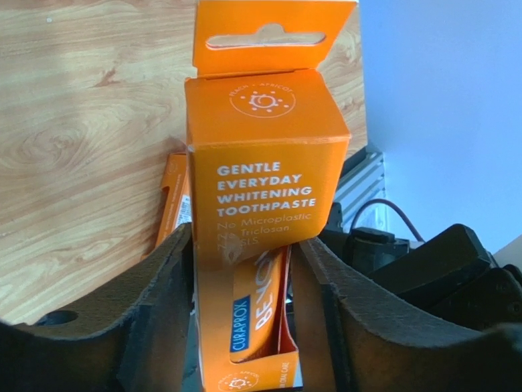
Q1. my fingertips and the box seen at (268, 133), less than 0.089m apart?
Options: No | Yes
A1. Yes

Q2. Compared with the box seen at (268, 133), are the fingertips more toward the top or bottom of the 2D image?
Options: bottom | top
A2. bottom

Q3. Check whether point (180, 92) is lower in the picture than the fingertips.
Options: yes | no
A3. no

